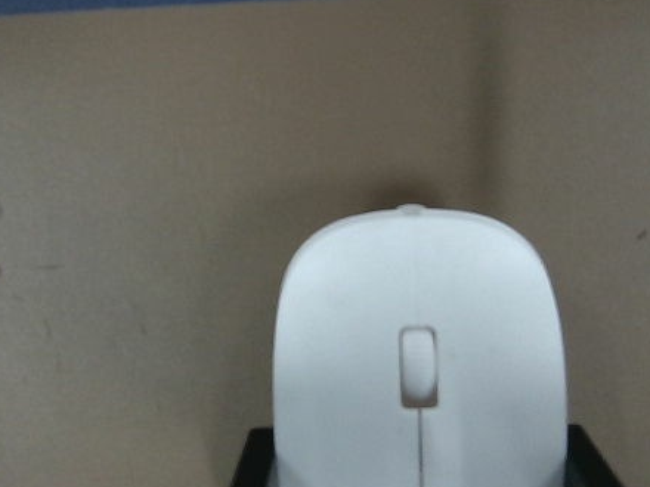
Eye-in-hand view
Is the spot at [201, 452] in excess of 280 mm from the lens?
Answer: no
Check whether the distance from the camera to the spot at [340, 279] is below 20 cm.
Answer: yes
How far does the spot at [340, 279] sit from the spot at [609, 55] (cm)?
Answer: about 7.4 cm
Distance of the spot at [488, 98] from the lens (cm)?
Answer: about 14.3 cm
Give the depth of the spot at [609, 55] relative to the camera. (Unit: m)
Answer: about 0.139 m
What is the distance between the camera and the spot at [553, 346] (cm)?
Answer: about 13.8 cm
